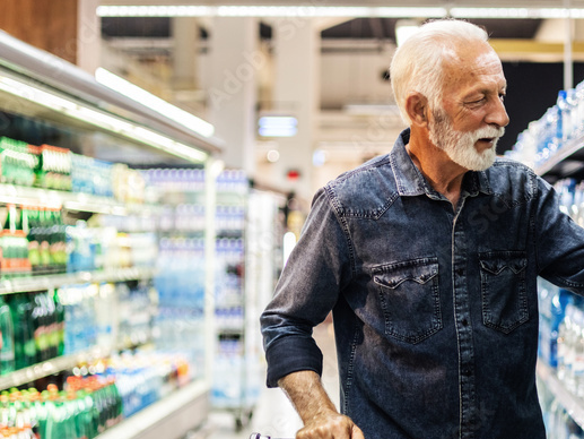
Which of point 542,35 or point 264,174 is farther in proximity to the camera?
point 264,174

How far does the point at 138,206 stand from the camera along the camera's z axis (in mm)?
6906

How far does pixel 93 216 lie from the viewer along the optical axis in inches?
253

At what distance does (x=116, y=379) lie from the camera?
596cm

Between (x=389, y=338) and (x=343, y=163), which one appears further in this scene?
(x=343, y=163)

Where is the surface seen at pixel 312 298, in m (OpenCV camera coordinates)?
(0.05, 0.19, 2.28)

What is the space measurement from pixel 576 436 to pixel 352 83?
24.2 metres

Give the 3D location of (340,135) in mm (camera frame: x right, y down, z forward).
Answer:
(1480, -2541, 28178)

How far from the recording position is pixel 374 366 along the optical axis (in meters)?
2.27

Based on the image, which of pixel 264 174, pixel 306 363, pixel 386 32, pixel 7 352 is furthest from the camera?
pixel 264 174

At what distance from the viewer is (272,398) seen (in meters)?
10.1

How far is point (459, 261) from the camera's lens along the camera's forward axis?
2.24 meters

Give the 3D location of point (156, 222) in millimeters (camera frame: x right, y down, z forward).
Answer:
(-1117, 27, 7718)

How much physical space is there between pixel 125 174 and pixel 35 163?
1.57 meters

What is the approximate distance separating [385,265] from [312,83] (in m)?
17.5

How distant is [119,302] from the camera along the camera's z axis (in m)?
6.58

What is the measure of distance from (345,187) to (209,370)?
5583 millimetres

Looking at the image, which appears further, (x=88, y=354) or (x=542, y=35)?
(x=542, y=35)

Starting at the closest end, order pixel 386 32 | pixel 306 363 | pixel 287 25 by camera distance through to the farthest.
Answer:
pixel 306 363
pixel 287 25
pixel 386 32

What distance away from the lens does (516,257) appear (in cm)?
231

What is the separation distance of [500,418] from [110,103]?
3.32 meters

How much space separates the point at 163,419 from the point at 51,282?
5.35 ft

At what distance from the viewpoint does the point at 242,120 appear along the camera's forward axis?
13.1 meters
